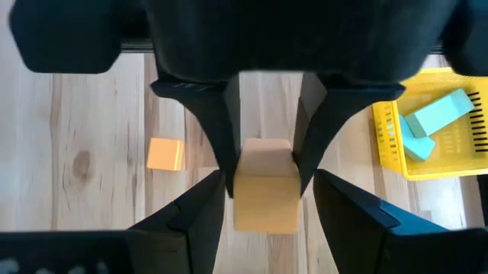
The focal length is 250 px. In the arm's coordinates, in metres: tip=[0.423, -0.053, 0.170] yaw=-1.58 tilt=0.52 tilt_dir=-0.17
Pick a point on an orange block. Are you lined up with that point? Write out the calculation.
Orange block: at (165, 155)
Where the gripper would land: (272, 179)
Gap right in the picture ≈ -0.081 m
Gap up in the picture ≈ 0.022 m
Picture right, in the arm's axes = (cos(yaw), sin(yaw)) = (cos(-1.58), sin(-1.58)) = (-0.009, -1.000)
Picture up, in the arm's axes = (-sin(yaw), cos(yaw)) = (1.000, -0.009)
Move = gap right · picture right + gap up · picture up = -0.081 · (-0.009, -1.000) + 0.022 · (1.000, -0.009) = (0.023, 0.081) m
New position = tip + move = (0.423, -0.053) + (0.023, 0.081) = (0.446, 0.028) m
Distance to move = √(0.023² + 0.081²) = 0.084 m
Lined up (within 0.02 m)? 0.084 ≥ 0.02, so no
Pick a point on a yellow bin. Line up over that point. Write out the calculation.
Yellow bin: at (458, 159)
Where the gripper would land: (272, 179)
Gap right in the picture ≈ 0.271 m
Gap up in the picture ≈ 0.024 m
Picture right, in the arm's axes = (cos(yaw), sin(yaw)) = (cos(-1.58), sin(-1.58)) = (-0.009, -1.000)
Picture up, in the arm's axes = (-sin(yaw), cos(yaw)) = (1.000, -0.009)
Move = gap right · picture right + gap up · picture up = 0.271 · (-0.009, -1.000) + 0.024 · (1.000, -0.009) = (0.022, -0.271) m
New position = tip + move = (0.423, -0.053) + (0.022, -0.271) = (0.445, -0.324) m
Distance to move = √(0.022² + (-0.271)²) = 0.272 m
Lined up before moving (within 0.02 m)? 0.272 ≥ 0.02, so no
